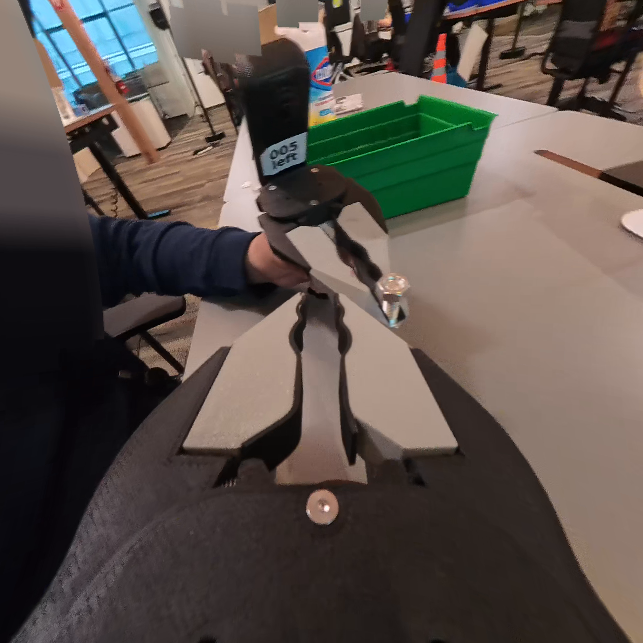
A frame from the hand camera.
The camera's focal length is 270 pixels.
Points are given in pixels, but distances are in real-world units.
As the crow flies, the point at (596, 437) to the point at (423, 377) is 191mm.
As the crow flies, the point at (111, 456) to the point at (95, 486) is 27mm.
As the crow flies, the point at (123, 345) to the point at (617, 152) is 798mm.
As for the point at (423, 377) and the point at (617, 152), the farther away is the point at (617, 152).
